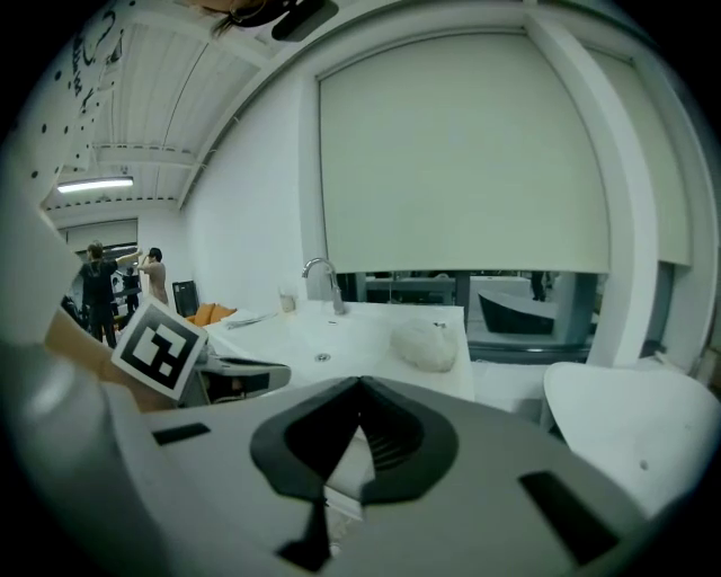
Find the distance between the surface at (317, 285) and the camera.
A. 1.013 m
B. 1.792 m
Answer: A.
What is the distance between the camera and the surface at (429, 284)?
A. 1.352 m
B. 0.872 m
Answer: A.
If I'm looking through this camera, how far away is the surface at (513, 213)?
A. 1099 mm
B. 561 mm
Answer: B.
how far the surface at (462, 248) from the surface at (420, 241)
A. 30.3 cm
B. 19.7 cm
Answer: B.
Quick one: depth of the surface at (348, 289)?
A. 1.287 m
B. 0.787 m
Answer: A.
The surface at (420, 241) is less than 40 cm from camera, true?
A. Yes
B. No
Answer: B.
